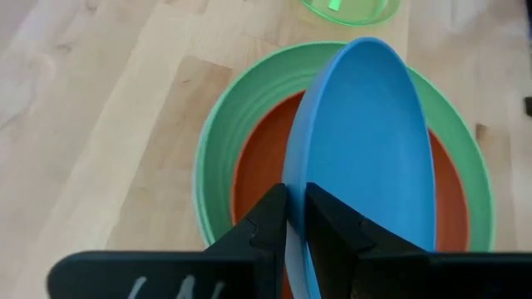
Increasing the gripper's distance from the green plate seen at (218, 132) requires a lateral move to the right.
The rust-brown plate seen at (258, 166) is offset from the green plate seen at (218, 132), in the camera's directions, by 3 cm right, 3 cm down and 1 cm forward.
